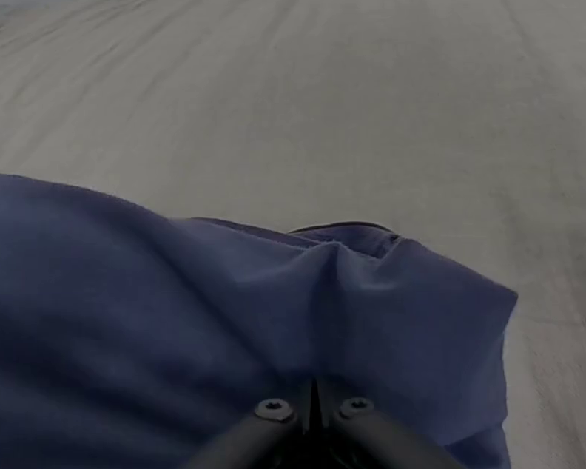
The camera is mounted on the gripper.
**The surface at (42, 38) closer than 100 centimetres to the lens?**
Yes

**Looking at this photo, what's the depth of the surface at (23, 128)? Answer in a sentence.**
The surface at (23, 128) appears at a camera distance of 30.5 centimetres.

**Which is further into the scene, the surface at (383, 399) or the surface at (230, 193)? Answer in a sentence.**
Between the surface at (383, 399) and the surface at (230, 193), the object deeper in the scene is the surface at (230, 193).

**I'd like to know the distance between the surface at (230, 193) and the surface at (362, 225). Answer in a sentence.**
The 3D distance between the surface at (230, 193) and the surface at (362, 225) comes to 7.3 centimetres.

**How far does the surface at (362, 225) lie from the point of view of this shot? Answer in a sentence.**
In camera coordinates, the surface at (362, 225) has a depth of 16.8 centimetres.

